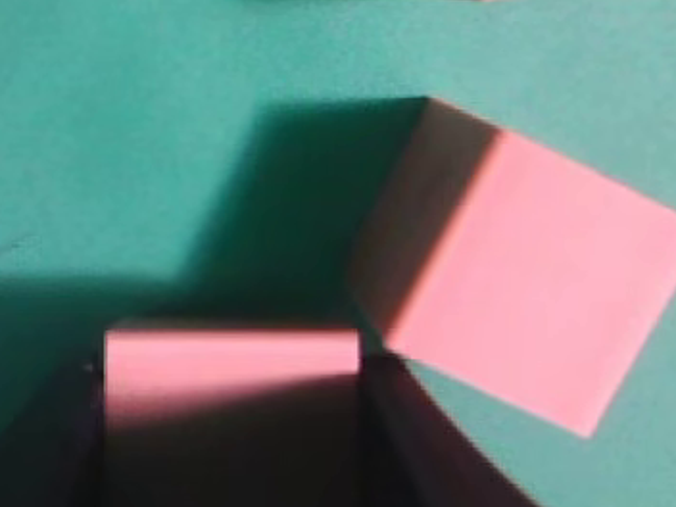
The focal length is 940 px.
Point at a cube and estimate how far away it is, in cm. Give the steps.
Location: (231, 419)
Edge pixels: (106, 457), (354, 460)
Span in the image = sqrt((354 - 106)^2 + (460 - 457)^2) = 248 px
True span: about 2.9 cm
Depth = focal length * true span / span in the image = 940 * 2.9 / 248 = 11.0 cm
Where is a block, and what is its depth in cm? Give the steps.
Location: (511, 269)
Edge pixels: (377, 202), (645, 336)
Span in the image = sqrt((645 - 377)^2 + (336 - 202)^2) = 300 px
True span: about 3.9 cm
Depth = focal length * true span / span in the image = 940 * 3.9 / 300 = 12.2 cm
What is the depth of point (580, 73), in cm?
14.1
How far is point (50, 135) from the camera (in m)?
0.137
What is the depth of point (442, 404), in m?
0.150
